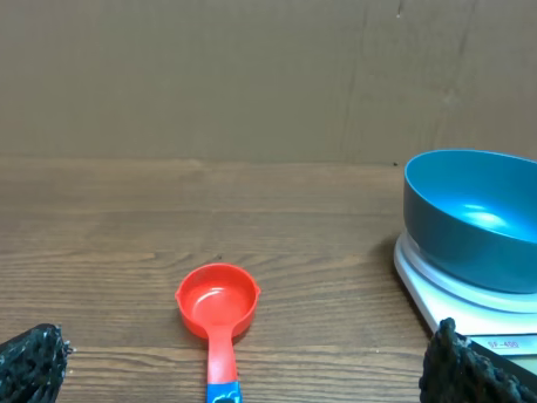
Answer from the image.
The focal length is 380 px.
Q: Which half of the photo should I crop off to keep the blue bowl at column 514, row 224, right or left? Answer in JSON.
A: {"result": "left"}
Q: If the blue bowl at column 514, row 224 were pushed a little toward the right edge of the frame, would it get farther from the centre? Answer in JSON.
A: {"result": "yes"}
